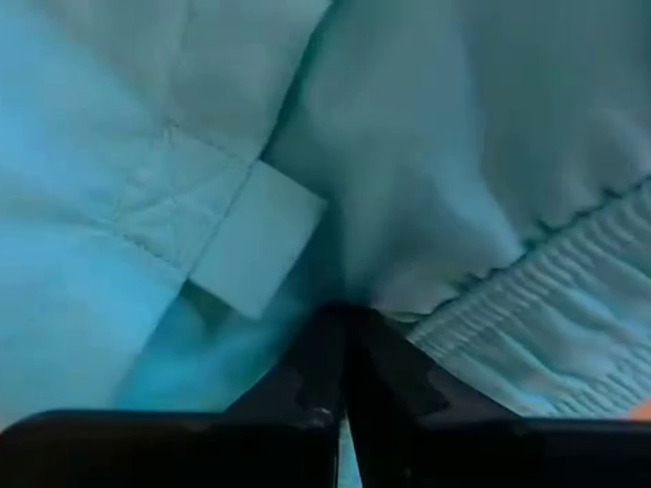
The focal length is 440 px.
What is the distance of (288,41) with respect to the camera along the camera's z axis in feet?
0.278

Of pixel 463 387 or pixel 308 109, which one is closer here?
pixel 463 387

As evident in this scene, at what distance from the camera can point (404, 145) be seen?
0.089 meters

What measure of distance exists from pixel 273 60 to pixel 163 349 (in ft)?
0.238

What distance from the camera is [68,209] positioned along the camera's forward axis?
9.6cm

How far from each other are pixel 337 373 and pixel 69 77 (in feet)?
0.270

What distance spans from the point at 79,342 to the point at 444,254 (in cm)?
8.7

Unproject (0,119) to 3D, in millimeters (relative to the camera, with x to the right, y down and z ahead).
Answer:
(-71, -27, 89)

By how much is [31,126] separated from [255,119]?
0.050 metres

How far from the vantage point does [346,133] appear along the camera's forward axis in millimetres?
90

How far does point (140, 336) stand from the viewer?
0.339 ft

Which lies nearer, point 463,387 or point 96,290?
point 463,387

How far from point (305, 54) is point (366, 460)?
0.255 feet

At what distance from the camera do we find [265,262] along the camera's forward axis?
100 mm

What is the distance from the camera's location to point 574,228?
0.307 feet

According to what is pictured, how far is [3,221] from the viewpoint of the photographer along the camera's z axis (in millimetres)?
93

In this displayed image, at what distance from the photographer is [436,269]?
0.099 m

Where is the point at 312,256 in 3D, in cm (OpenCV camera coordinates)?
(-0.3, 0.3, 10.4)

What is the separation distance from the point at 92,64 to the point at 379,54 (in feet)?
0.198

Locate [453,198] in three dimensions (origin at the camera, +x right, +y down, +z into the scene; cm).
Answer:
(2.6, -0.9, 9.2)
